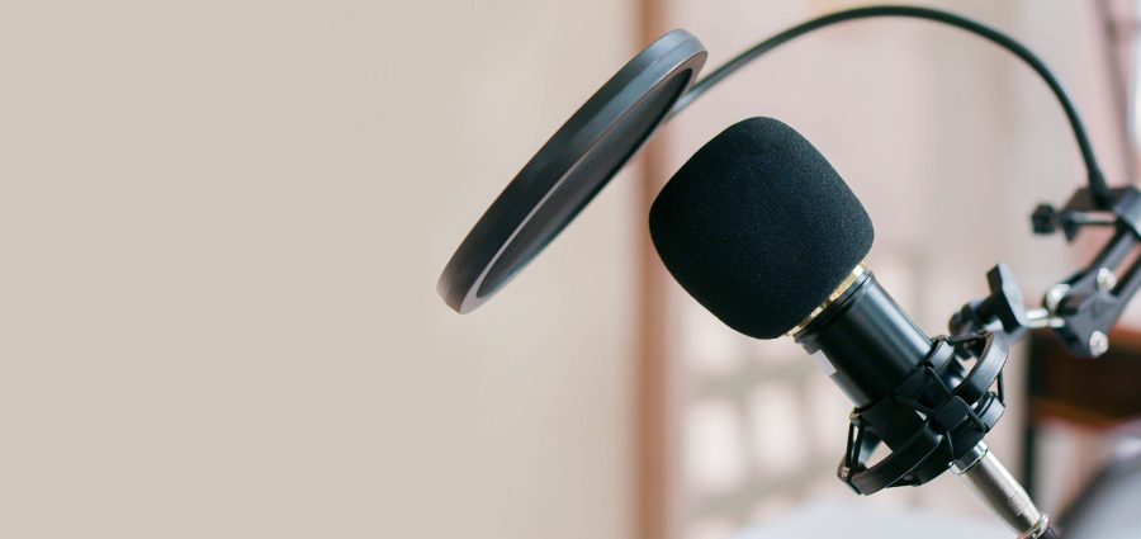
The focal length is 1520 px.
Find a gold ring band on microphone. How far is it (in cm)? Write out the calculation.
Position in the image: (829, 298)
Edge pixels: (790, 336), (866, 264)
Span in pixels = √((866 - 790)² + (336 - 264)²) = 105 px
Physical span ≈ 4.4 cm
Distance from the camera = focal length × physical span / span in pixels = 1520 × 4.4 / 105 = 63.7 cm
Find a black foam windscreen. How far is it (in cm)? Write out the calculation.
Position in the image: (758, 227)
Edge pixels: (685, 164), (832, 291)
Span in pixels = √((832 - 685)² + (291 - 164)²) = 194 px
Physical span ≈ 7.9 cm
Distance from the camera = focal length × physical span / span in pixels = 1520 × 7.9 / 194 = 61.9 cm
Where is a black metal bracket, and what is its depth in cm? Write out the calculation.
Position in the image: (928, 415)
Edge pixels: (850, 486), (1005, 346)
Span in pixels = √((1005 - 850)² + (486 - 346)²) = 209 px
Physical span ≈ 8.6 cm
Distance from the camera = focal length × physical span / span in pixels = 1520 × 8.6 / 209 = 62.5 cm
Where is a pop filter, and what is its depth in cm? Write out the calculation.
Position in the image: (571, 170)
Edge pixels: (446, 302), (695, 38)
Span in pixels = √((695 - 446)² + (302 - 38)²) = 363 px
Physical span ≈ 13.0 cm
Distance from the camera = focal length × physical span / span in pixels = 1520 × 13.0 / 363 = 54.4 cm
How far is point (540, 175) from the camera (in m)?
0.53
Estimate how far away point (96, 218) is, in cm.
72.8
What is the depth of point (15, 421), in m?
0.71
